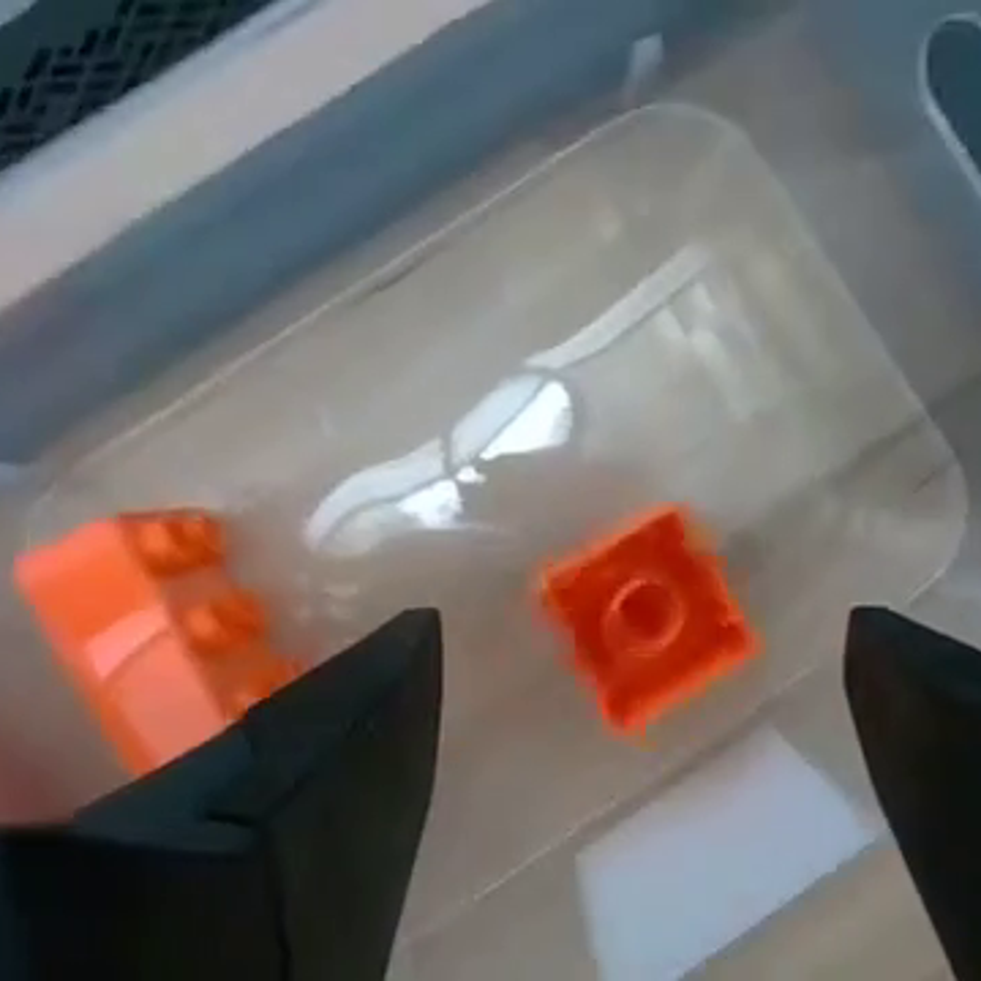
[request] To crop this photo so the small orange-red block at (x=641, y=614) is cut out but the larger orange block at (x=151, y=633) stays in, which side should be trimmed: right or left?
[reply] right
[request] Someone told to hand over the right one of the larger orange block at (x=151, y=633) and the small orange-red block at (x=641, y=614), as seen in this photo, gives the larger orange block at (x=151, y=633). Was that wrong?
[reply] yes
